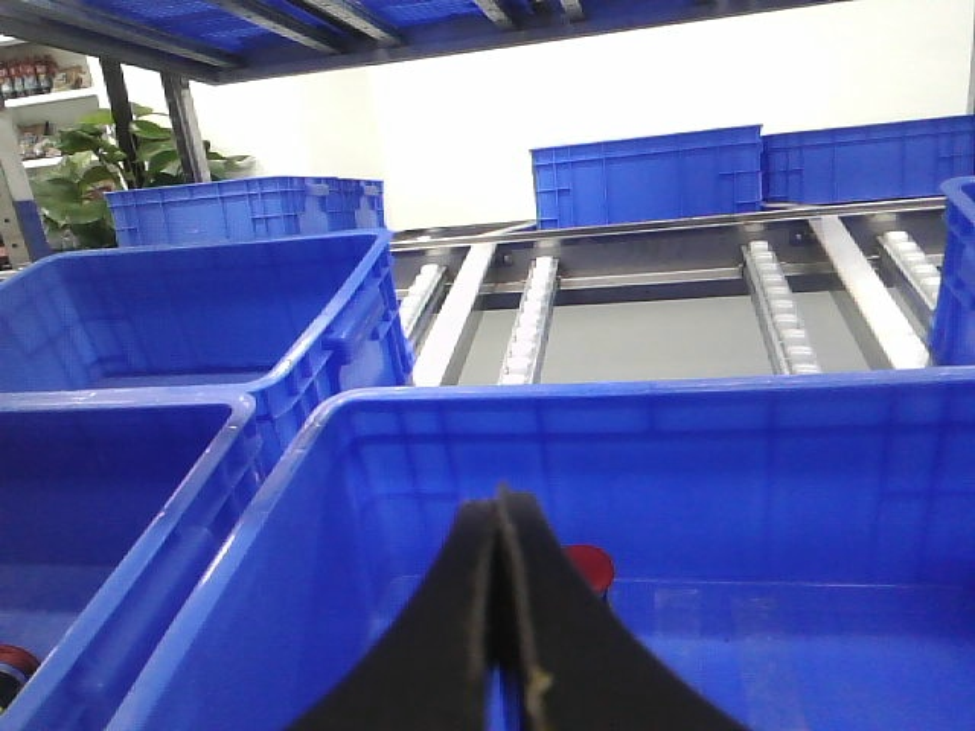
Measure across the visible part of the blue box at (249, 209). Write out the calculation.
Physical size ≈ 64.1 cm
Opposite edges: (115, 223), (381, 196)
Size in pixels = √((381 − 115)² + (223 − 196)²) = 267 px
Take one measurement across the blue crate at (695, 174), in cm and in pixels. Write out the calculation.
Physical size ≈ 40.1 cm
Opposite edges: (535, 187), (761, 168)
Size in pixels = √((761 − 535)² + (187 − 168)²) = 227 px
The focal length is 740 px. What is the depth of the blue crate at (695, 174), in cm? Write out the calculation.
Distance from the camera = focal length × physical size ÷ size in pixels = 740 × 40.1 ÷ 227 = 130.7 cm
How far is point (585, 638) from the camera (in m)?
0.08
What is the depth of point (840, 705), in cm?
42.0
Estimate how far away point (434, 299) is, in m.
1.06
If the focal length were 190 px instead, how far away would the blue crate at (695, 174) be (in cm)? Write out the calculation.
Distance from the camera = focal length × physical size ÷ size in pixels = 190 × 40.1 ÷ 227 = 33.6 cm
